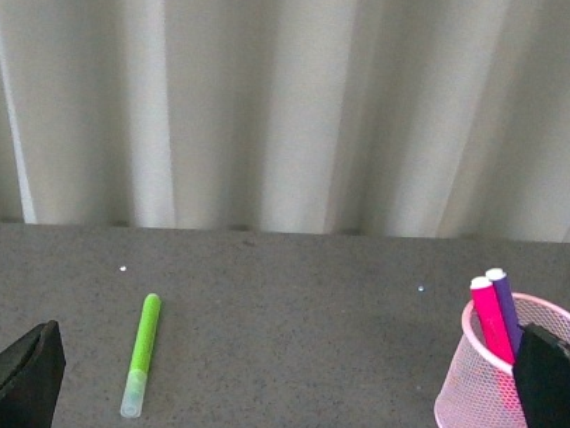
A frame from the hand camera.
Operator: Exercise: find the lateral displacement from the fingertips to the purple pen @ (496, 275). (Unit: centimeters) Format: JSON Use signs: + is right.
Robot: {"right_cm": 16.3}
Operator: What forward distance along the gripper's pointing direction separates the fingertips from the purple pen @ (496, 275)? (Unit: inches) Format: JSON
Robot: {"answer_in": 8.7}
